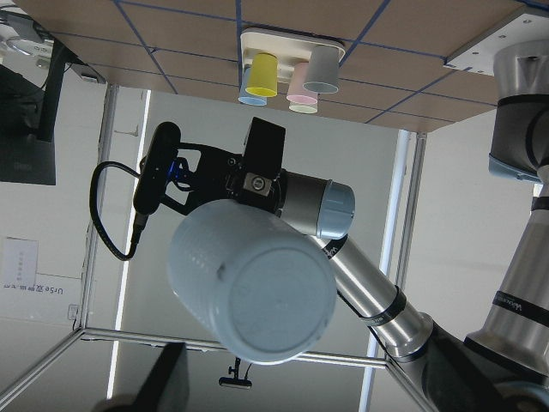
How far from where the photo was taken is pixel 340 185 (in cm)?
51.3

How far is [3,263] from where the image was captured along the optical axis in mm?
2487

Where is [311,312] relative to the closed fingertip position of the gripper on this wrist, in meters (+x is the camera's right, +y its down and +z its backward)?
(0.003, -0.013, -0.006)

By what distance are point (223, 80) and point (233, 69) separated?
126 mm

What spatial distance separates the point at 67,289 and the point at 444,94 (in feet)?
8.01

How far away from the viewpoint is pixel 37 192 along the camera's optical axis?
2.49 meters

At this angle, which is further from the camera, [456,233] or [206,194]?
[456,233]

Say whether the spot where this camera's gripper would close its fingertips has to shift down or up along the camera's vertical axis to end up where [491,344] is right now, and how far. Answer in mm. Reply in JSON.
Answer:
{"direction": "down", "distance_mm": 135}

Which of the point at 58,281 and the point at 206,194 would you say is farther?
the point at 58,281

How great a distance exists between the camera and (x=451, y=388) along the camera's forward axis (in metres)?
0.13

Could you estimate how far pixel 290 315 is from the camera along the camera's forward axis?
0.16m

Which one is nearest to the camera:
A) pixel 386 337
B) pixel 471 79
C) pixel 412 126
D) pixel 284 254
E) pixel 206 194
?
pixel 284 254

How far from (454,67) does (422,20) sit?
0.685 feet

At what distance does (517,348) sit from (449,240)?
220.4 centimetres

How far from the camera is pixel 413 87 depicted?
3.355ft

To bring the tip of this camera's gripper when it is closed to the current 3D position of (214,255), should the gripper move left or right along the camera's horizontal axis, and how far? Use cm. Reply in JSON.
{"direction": "left", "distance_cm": 3.7}

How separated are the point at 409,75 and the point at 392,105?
27.9 cm

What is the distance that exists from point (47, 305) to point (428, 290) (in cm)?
243.7

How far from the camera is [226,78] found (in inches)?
46.47

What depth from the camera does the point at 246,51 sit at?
932mm

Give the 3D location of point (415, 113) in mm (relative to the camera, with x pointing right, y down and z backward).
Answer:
(446, -296, -1278)

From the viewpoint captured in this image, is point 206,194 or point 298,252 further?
point 206,194

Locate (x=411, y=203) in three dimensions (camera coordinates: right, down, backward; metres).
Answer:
(0.512, -0.008, -1.515)

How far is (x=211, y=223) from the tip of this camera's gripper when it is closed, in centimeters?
7.4

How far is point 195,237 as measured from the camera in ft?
0.64

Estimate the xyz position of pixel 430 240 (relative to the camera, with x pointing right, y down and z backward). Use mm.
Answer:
(997, 225, -2588)

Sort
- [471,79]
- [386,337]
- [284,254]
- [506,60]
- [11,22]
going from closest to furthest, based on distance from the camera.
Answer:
[284,254] → [386,337] → [506,60] → [471,79] → [11,22]
